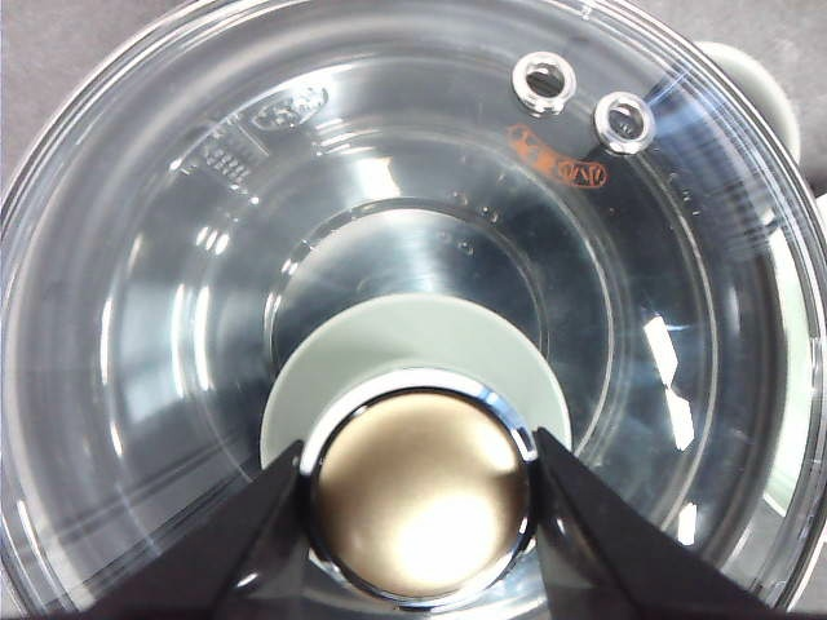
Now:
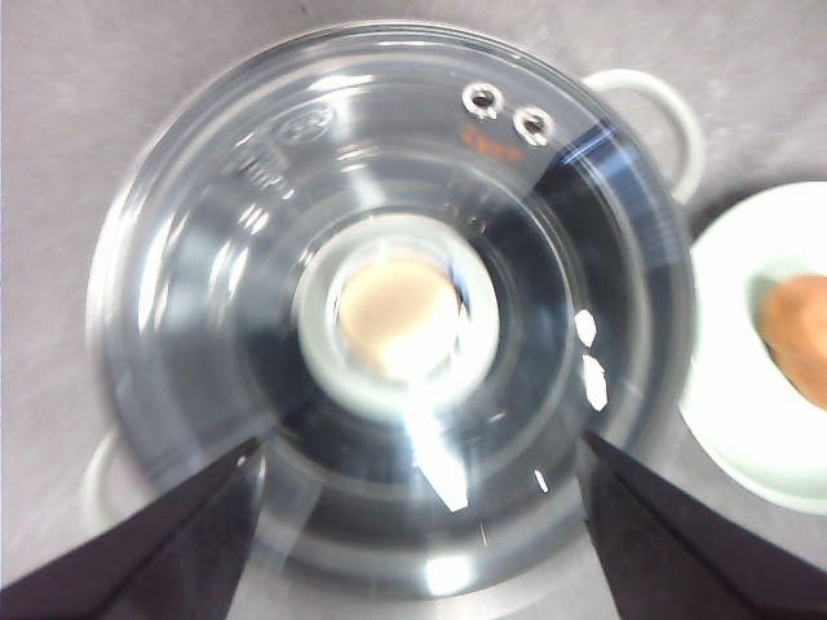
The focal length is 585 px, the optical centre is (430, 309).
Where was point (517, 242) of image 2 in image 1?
[553, 247]
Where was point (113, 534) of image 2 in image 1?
on the gripper
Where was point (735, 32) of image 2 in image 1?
out of view
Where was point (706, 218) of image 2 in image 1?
hidden
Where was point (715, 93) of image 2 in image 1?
[787, 57]
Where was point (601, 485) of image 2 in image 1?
on the gripper
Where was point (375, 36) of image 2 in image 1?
out of view
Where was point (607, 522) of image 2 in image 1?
on the gripper
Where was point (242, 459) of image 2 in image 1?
on the gripper
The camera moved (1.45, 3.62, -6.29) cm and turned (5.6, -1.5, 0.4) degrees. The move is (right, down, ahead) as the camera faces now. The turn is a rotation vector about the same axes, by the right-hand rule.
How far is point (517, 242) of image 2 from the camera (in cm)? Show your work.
Same point in image 1: (553, 247)
Lens distortion: small
Without the rotation = (553, 247) rotated by (-5.6, 1.5, -0.4) degrees = (568, 303)
Parallax in y = 303 - 242 = 61 px
Pixels from centre = 303 - 309 = -6 px
Depth = (focal length * move down - pixels from centre * move ahead) / parallax = (585 * 3.62 - (-6) * (-6.29)) / 61 = (2117.7 - 37.74) / 61 = 2079.96 / 61 = 34.1 cm
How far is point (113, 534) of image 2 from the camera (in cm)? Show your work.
Same point in image 1: it moves with the camera, so can't triangulate
Depth: about 8.5 cm
